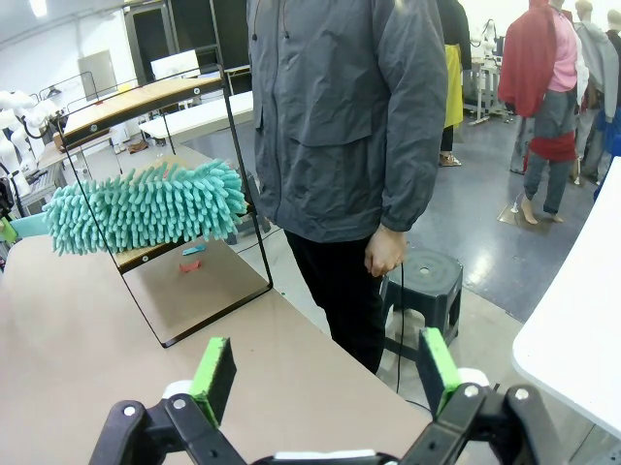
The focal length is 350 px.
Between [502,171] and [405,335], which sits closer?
[405,335]

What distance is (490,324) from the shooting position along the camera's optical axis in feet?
4.75

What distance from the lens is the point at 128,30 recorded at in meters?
4.62

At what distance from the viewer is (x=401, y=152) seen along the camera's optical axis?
590 millimetres

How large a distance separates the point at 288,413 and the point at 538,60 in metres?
2.11

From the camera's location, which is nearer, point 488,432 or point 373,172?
point 488,432

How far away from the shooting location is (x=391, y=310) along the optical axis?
1.34 metres

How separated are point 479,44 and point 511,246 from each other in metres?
3.59

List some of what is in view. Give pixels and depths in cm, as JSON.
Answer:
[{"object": "grey jacket", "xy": [349, 126], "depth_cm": 60.7}, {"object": "shelf", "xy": [145, 101], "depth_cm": 34.4}, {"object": "duster", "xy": [145, 208], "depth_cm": 41.5}]

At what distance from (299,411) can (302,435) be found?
34 millimetres

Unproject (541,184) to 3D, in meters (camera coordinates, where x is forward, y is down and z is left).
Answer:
(2.432, -0.488, -1.922)

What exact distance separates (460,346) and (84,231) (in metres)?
1.45

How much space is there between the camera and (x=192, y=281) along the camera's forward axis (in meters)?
0.62

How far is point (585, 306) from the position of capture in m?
0.44

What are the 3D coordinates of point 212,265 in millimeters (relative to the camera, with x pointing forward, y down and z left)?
(658, 44, 189)

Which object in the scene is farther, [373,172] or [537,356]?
[373,172]

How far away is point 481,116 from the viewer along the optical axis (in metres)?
4.34

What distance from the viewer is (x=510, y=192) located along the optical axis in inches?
95.25
